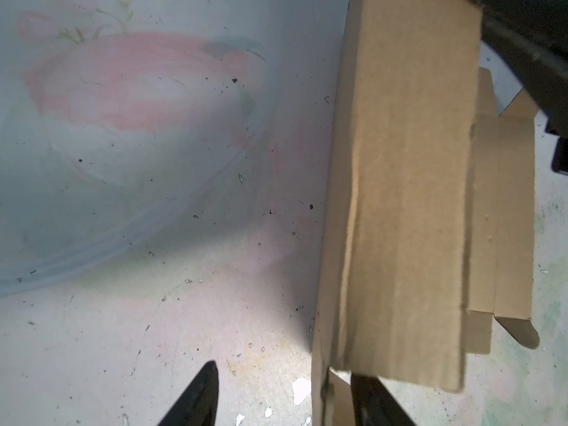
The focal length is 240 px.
[request] Is it more than 0.4 m from the camera to the point at (55, 156)?
A: Yes
B: No
[reply] B
[request] Is it more than 0.3 m from the camera to the point at (194, 74)?
A: Yes
B: No
[reply] B
[request] Is it more than 0.03 m from the camera to the point at (362, 185)?
A: No
B: Yes
[reply] B
[request] Is it more than 0.034 m from the camera to the point at (502, 22)?
A: Yes
B: No
[reply] A
[request] Is it more than 0.4 m from the camera to the point at (260, 365)?
A: No
B: Yes
[reply] A
[request] Is it more than 0.3 m from the camera to the point at (238, 254)?
A: No
B: Yes
[reply] A
[request] Can you tell how far the point at (100, 138) is from the camera?
A: 0.307 m
B: 0.190 m
[reply] B
